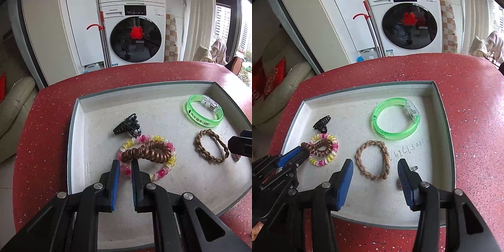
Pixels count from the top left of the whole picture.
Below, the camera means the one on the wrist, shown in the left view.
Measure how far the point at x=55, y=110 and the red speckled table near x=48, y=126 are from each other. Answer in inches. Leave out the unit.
1.7
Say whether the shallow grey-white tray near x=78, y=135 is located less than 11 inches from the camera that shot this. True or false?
true
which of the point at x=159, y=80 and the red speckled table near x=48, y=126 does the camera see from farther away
point at x=159, y=80
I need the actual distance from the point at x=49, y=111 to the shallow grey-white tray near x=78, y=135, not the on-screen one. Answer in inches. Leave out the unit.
5.5
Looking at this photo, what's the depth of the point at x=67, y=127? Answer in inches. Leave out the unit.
7.8
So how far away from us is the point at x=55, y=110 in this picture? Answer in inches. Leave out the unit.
9.2
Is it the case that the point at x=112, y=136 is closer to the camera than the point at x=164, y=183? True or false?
false
